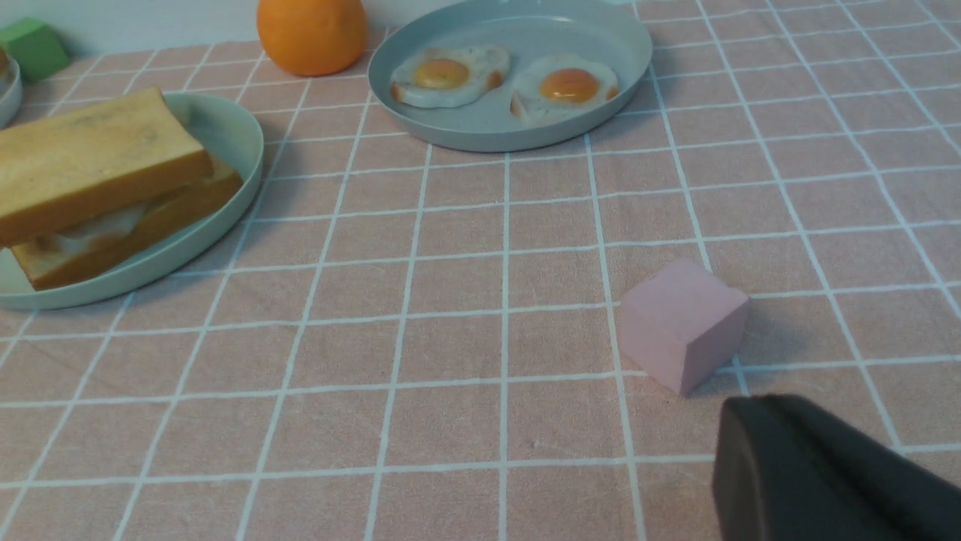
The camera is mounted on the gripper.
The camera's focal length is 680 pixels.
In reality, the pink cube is 47 mm wide.
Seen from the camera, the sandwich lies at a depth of 354 mm.
